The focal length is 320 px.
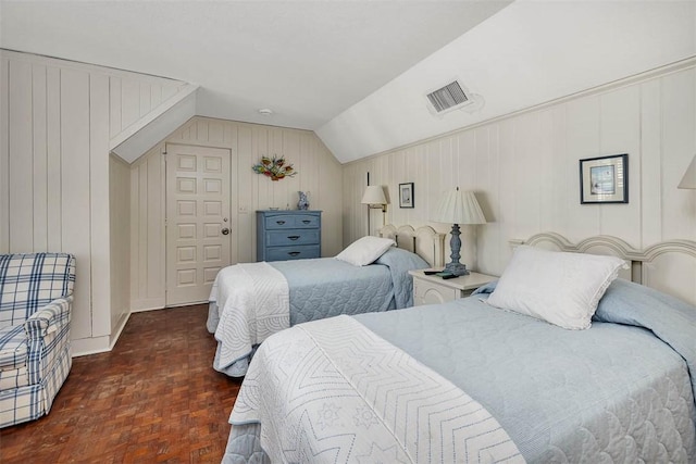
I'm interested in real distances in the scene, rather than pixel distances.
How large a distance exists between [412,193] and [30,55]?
354 centimetres

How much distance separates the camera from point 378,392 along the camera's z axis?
93cm

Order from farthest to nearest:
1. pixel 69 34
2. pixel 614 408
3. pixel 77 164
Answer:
pixel 77 164, pixel 69 34, pixel 614 408

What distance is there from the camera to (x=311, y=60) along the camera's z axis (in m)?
2.62

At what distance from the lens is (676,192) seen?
1695 millimetres

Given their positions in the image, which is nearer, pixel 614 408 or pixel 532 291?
pixel 614 408

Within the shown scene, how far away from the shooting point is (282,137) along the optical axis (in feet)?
15.7

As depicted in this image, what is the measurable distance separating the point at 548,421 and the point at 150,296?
4465 mm

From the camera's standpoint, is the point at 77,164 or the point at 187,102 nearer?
the point at 77,164

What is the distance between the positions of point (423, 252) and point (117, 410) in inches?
113

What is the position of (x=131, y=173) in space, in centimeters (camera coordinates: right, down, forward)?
(-264, -71, 395)

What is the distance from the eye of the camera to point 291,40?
2318 mm

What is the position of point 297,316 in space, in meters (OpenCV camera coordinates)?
(-0.40, 0.68, 2.59)

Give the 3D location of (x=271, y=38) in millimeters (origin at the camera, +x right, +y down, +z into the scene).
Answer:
(-541, -1366, 2291)

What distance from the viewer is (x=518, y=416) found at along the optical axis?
0.88 metres

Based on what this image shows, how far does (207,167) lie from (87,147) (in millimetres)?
1673

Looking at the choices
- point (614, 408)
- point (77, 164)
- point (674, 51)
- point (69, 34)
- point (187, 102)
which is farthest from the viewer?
point (187, 102)

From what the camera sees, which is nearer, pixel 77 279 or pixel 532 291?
pixel 532 291

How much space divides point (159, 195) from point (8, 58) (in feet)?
6.09

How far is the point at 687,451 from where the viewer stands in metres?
1.20

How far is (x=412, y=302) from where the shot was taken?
3047 mm

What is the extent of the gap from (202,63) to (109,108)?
3.02 ft

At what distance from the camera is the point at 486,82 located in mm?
2434
